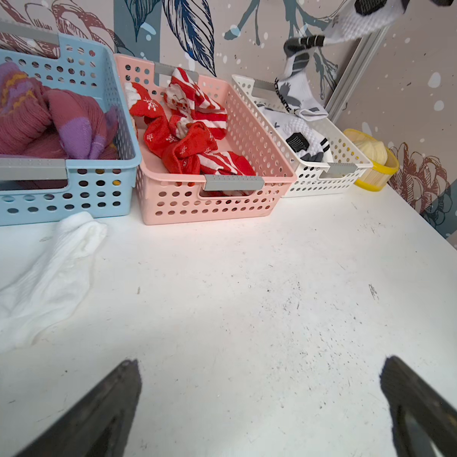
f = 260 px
Q1. Assuming x increases rightward, does the white sock at 42,299 have a larger x-coordinate than the image's centre pixel?
A1. no

Q2. Moving the white sock at 42,299 away from the photo's centre by pulling: which side is the puller on, right or left?
A2. left

